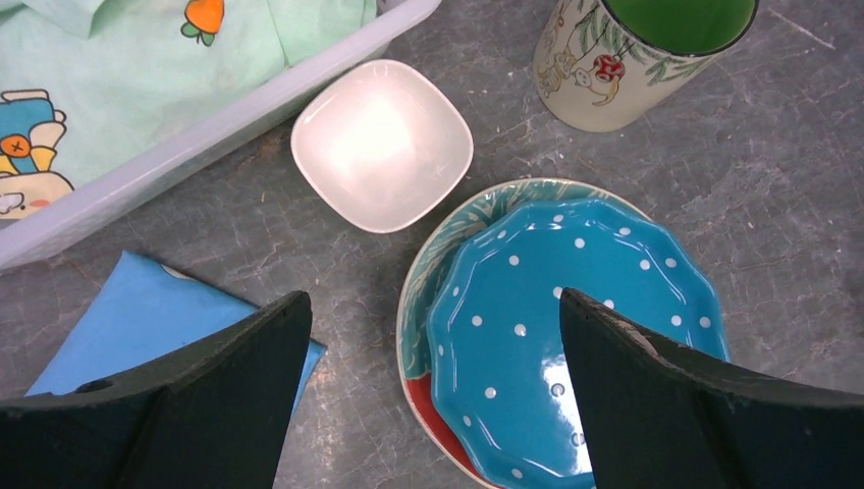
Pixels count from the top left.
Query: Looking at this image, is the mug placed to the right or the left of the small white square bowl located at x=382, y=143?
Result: right
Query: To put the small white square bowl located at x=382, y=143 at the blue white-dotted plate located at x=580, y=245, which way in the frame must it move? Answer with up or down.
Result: down
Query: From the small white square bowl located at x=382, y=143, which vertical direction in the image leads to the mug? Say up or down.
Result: up
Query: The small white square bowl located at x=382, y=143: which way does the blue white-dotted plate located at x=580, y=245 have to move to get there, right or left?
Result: left
